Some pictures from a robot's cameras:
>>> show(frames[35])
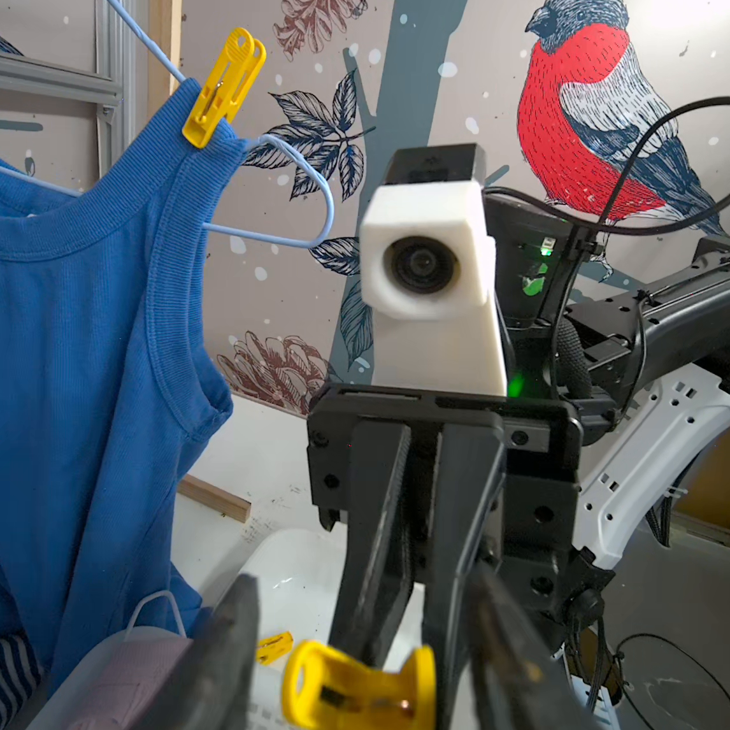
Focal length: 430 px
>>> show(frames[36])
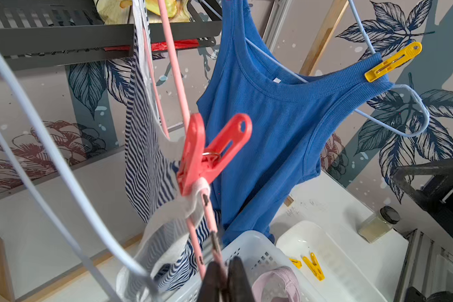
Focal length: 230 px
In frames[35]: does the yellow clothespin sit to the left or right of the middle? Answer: left
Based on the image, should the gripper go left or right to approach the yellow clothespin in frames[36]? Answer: right
